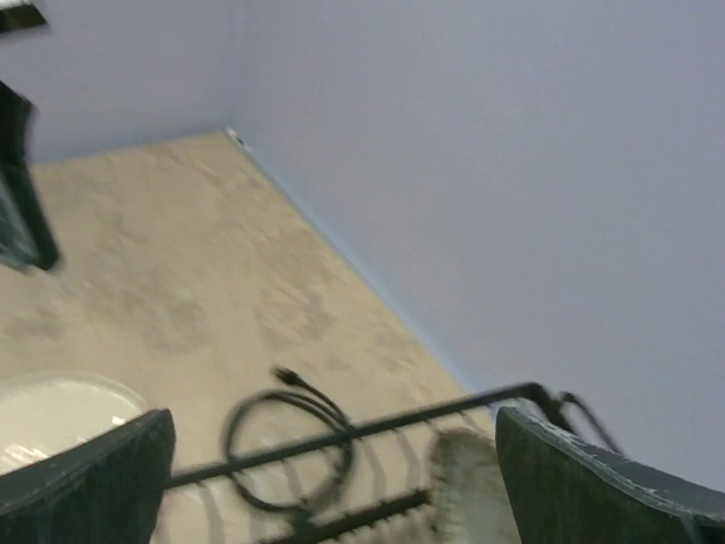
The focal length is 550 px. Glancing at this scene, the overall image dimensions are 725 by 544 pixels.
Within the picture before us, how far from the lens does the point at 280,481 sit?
528mm

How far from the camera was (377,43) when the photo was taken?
2.090 ft

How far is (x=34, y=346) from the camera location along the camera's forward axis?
0.564 meters

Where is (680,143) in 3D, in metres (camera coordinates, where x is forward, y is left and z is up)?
(0.428, -0.245, 0.099)

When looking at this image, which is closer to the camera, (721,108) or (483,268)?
(721,108)

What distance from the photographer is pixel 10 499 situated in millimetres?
75

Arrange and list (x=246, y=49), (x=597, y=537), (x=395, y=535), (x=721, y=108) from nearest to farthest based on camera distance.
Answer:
(x=597, y=537), (x=721, y=108), (x=395, y=535), (x=246, y=49)

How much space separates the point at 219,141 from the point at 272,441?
21.73 inches

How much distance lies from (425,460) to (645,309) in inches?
10.49

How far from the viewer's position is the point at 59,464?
0.301ft

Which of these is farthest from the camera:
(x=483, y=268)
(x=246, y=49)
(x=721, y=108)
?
(x=246, y=49)

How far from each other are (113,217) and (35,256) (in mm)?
440

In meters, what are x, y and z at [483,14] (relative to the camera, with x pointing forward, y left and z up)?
(0.525, -0.114, 0.245)

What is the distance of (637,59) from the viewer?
435 mm

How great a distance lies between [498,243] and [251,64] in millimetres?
504

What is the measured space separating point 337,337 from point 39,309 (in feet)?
1.130

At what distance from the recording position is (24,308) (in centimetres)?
59.5

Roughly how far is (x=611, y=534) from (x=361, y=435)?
23.6cm

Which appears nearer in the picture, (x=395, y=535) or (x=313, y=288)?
(x=395, y=535)

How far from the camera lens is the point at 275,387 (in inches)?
23.70

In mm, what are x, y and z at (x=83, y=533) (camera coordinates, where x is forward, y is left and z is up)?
(88, 47, -44)

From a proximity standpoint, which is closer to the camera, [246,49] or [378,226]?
[378,226]

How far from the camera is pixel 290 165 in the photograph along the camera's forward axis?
0.842m
